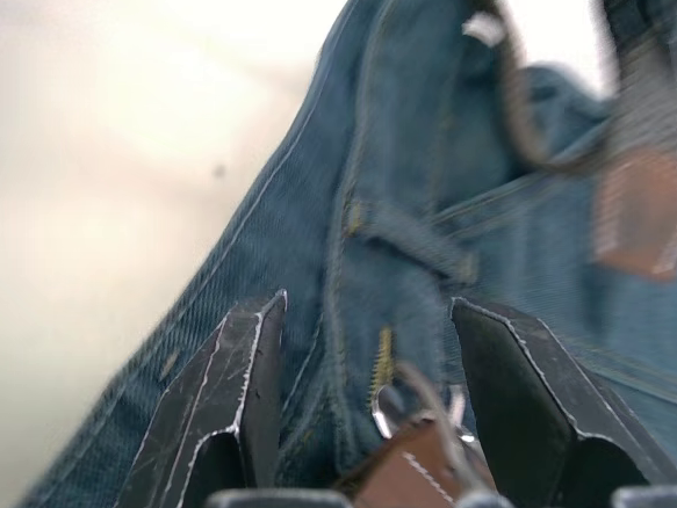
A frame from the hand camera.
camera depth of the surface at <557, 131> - 20.6 centimetres.
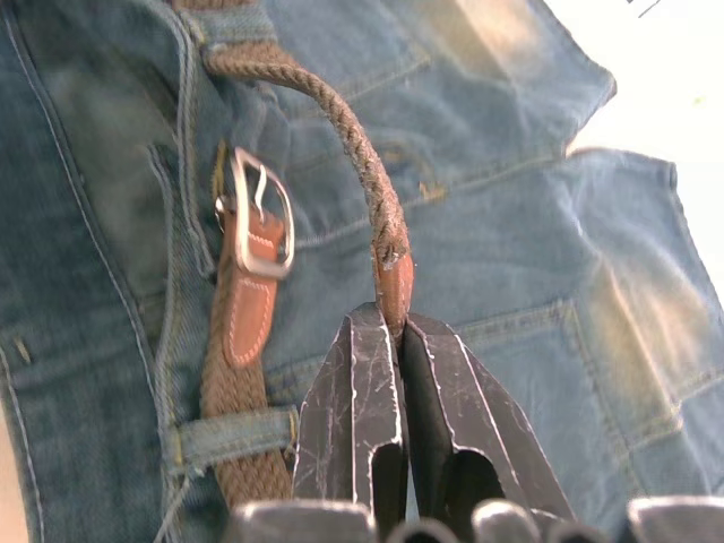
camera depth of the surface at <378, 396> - 6.6 centimetres.
